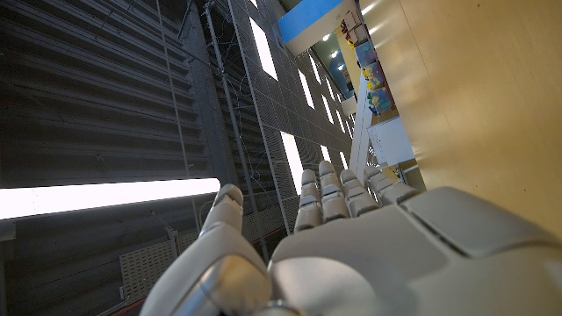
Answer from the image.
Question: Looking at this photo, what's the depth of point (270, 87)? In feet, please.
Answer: 12.3 feet

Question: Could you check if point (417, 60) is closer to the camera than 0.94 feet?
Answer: no

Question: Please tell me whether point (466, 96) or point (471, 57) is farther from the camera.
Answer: point (466, 96)

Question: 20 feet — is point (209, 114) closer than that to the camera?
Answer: yes

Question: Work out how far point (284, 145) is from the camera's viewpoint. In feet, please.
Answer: 11.3 feet

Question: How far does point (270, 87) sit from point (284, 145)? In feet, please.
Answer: 3.7 feet

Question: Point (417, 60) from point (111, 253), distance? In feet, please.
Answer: 9.6 feet

